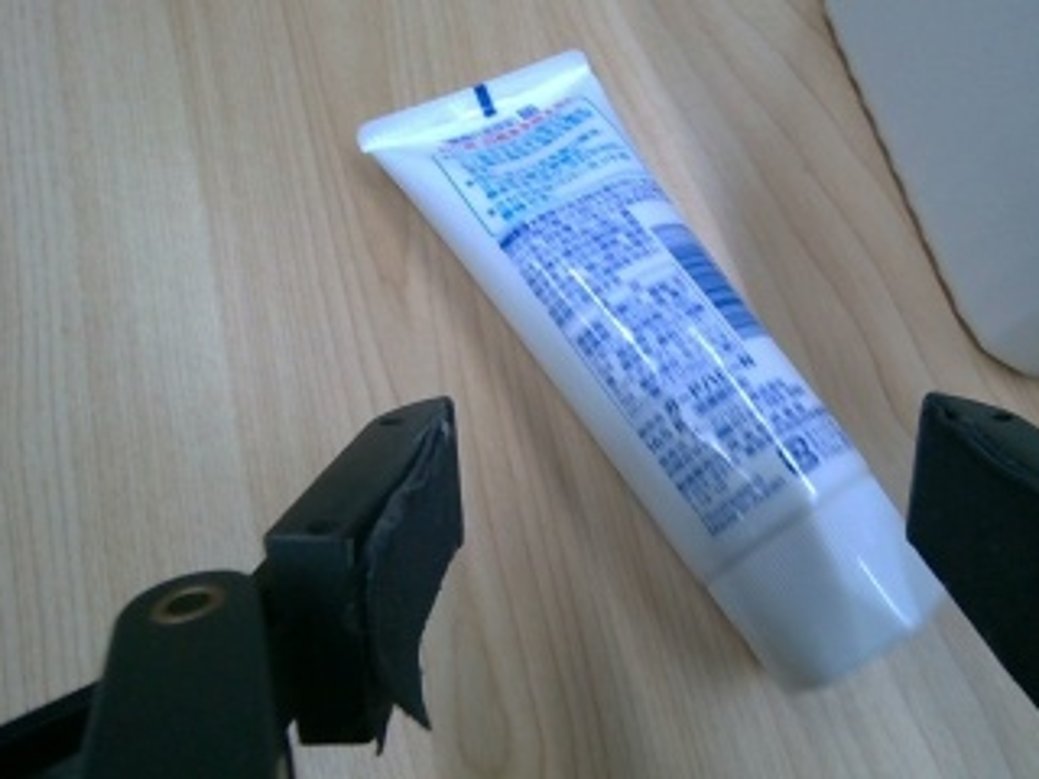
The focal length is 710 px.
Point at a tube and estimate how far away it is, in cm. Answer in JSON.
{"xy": [654, 368], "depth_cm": 13.5}
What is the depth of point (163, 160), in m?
0.169
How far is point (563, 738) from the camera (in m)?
0.141
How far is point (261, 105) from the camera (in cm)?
17.7
